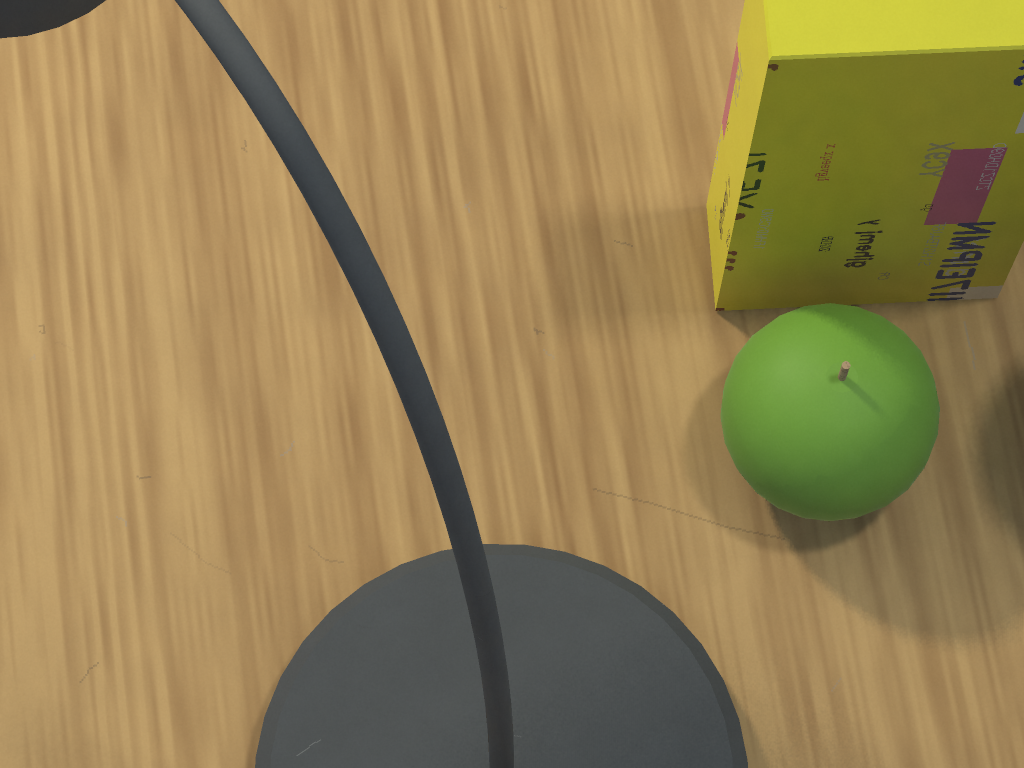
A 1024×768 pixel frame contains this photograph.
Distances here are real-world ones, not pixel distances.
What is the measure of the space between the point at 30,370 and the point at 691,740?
242 mm

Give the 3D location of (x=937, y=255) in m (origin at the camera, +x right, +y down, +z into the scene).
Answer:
(0.132, -0.040, 0.875)

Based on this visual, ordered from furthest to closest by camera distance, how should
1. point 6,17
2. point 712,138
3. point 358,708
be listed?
1. point 712,138
2. point 358,708
3. point 6,17

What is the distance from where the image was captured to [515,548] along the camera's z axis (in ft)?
2.841

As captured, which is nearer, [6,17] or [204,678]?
[6,17]

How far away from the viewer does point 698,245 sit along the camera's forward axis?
0.918 metres

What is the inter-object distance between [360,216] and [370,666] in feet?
0.515

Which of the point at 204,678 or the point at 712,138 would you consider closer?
the point at 204,678

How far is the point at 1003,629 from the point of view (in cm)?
87.4

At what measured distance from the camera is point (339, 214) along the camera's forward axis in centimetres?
58.0

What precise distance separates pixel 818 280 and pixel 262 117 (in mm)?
348

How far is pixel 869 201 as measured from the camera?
2.734 feet

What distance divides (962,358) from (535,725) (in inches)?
7.36

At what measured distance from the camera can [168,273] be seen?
0.912 metres

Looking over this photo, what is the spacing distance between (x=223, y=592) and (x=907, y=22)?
11.15 inches

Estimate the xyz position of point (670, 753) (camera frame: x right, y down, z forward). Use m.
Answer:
(0.047, 0.110, 0.841)

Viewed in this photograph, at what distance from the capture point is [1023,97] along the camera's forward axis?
2.534ft

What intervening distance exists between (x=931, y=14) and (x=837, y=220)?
11.1 centimetres

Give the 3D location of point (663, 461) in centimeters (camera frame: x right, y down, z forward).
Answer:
(4.8, 2.5, 89.2)

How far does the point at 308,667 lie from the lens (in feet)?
2.785

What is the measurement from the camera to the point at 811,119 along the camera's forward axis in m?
0.778

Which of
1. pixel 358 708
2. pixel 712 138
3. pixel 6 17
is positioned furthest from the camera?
pixel 712 138
